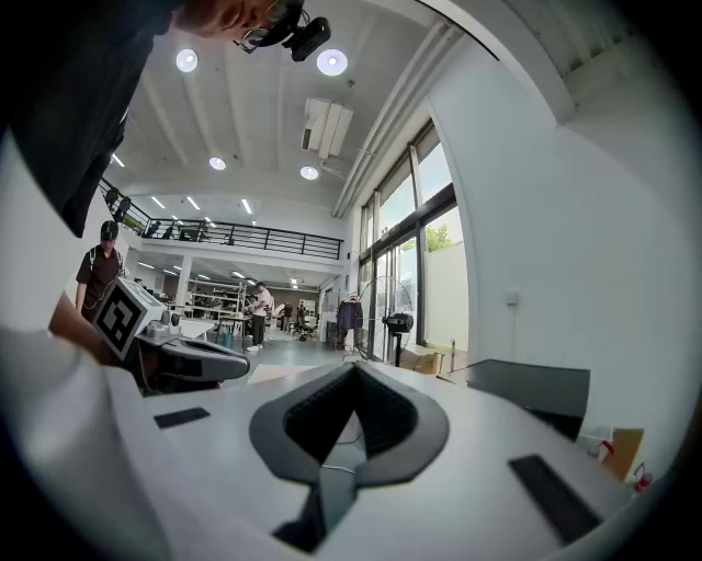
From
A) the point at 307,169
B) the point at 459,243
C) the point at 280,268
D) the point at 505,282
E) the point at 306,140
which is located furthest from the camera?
the point at 280,268

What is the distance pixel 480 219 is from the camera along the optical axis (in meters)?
1.19

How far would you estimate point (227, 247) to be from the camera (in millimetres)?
4270

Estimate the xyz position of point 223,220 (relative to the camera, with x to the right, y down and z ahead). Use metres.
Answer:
(-4.256, -1.962, 4.430)

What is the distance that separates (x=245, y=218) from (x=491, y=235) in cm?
603.4

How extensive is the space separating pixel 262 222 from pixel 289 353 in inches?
156.22

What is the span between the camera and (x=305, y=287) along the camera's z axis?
5.88 meters

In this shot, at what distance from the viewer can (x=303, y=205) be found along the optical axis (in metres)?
4.86

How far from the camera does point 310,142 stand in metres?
3.36

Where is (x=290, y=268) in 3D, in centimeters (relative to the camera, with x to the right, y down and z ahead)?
(-198.1, -36.2, 500.8)

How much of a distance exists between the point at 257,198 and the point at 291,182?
1176 mm

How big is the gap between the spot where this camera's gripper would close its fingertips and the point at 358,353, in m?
4.10

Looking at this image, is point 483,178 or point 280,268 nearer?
point 483,178

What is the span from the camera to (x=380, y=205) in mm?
4003

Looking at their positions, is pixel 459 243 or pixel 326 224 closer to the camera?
pixel 459 243

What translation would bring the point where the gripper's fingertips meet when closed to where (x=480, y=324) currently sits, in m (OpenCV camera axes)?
(1.028, 0.302, 0.997)

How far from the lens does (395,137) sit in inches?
107.41

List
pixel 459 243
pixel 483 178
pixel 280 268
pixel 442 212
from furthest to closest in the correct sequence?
pixel 280 268 → pixel 442 212 → pixel 459 243 → pixel 483 178

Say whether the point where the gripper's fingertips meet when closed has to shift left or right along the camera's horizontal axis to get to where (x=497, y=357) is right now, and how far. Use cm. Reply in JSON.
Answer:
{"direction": "right", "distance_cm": 106.2}

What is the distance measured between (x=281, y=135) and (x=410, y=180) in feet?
11.10

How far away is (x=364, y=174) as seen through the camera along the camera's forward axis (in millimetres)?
4002

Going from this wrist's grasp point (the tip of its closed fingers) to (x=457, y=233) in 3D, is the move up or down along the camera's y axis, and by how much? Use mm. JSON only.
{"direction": "up", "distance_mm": 624}

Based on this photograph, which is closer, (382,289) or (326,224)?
(382,289)

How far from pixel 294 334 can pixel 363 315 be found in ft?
9.52

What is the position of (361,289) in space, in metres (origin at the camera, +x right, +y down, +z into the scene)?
(0.217, 0.243, 4.238)

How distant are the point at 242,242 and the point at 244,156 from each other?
2.61 m

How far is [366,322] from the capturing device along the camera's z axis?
12.358 feet
